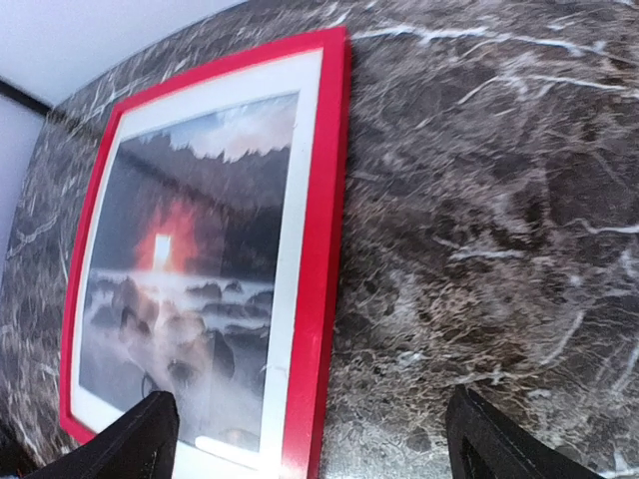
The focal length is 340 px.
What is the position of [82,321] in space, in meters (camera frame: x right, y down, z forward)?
(-0.263, 0.094, 0.326)

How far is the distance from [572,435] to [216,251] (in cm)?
28.8

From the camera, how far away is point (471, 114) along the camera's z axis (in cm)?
22.0

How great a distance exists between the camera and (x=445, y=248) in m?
0.21

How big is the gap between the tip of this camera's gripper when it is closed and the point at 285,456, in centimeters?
14.3

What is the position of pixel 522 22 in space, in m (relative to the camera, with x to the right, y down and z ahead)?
(0.185, -0.190, 0.217)

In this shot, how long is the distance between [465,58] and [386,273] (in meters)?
0.19

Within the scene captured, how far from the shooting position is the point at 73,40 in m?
0.44

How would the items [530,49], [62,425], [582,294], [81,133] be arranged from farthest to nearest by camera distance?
[81,133]
[62,425]
[530,49]
[582,294]

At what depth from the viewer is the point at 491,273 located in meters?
0.19

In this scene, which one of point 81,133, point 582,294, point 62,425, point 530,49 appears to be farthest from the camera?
point 81,133

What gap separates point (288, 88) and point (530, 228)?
222mm

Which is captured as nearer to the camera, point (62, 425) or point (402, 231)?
point (402, 231)

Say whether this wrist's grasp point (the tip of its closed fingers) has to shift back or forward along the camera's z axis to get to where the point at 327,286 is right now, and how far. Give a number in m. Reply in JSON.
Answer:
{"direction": "forward", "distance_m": 0.123}

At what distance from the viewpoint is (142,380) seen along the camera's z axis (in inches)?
10.56

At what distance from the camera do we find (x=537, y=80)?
0.666 ft

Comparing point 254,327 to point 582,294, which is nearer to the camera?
point 582,294

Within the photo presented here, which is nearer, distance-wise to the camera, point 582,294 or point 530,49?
point 582,294

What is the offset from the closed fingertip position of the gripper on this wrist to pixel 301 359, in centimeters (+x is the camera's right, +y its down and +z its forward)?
(-0.6, 2.5, 11.7)

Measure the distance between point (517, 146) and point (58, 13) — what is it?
674 mm

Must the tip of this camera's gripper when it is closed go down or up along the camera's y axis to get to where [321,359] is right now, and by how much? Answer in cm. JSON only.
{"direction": "down", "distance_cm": 2.4}

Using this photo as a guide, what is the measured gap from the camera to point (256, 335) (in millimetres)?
233

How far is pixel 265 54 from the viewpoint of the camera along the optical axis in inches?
11.84

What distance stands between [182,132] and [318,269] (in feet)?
0.70

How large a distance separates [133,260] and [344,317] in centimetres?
21.7

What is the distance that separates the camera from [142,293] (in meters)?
0.29

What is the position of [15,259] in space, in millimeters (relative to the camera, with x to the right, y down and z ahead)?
(-580, 39, 498)
